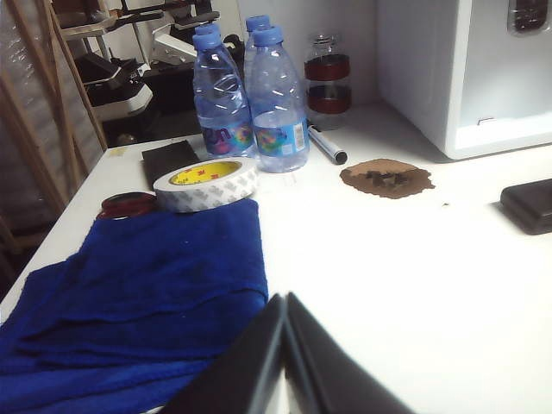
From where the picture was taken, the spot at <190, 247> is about 14 in away.
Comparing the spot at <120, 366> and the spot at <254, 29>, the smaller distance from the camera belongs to the spot at <120, 366>.
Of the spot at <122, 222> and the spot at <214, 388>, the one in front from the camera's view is the spot at <214, 388>.
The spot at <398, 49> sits 21 in from the camera.
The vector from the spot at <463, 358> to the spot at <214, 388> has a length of 9 in.
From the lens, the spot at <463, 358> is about 10 in away.
